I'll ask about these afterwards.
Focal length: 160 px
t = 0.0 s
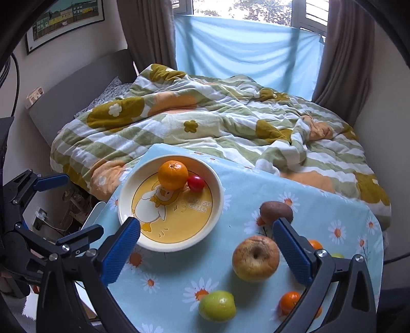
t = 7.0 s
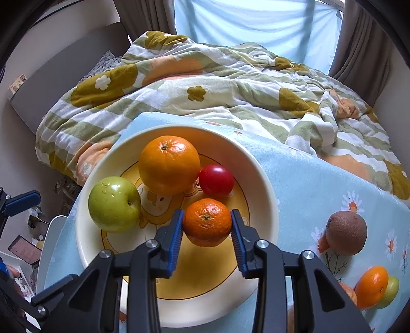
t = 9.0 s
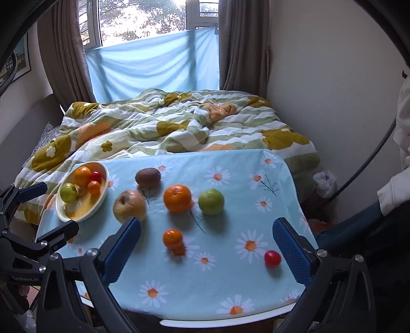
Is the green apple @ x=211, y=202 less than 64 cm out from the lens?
Yep

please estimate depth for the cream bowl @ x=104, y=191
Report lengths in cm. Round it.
31 cm

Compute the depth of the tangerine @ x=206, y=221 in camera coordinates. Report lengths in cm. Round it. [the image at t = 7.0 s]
10 cm

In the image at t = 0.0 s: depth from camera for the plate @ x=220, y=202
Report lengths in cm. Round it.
26 cm

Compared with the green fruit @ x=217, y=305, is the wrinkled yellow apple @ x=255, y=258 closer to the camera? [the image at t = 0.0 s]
Nope

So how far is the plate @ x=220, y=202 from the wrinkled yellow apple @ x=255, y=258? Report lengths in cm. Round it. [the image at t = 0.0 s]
11 cm

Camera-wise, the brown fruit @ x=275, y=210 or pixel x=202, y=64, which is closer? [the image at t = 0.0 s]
The brown fruit @ x=275, y=210

